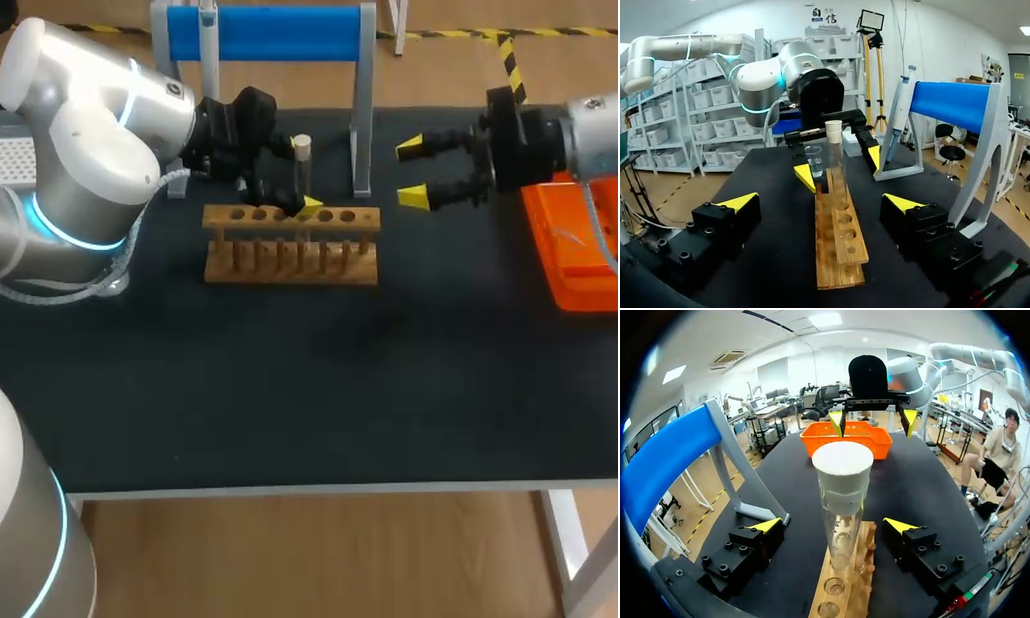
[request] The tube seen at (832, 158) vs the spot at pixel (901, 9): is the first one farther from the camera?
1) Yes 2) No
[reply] 2
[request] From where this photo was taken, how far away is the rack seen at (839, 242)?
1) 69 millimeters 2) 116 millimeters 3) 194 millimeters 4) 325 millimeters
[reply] 3
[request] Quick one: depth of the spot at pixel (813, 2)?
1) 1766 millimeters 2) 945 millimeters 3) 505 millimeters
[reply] 1
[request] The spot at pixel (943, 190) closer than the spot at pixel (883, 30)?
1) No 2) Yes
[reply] 2
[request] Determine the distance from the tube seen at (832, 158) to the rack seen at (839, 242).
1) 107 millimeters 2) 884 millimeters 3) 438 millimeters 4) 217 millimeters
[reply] 1
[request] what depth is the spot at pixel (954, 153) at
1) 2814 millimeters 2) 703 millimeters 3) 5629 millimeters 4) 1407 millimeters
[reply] 4
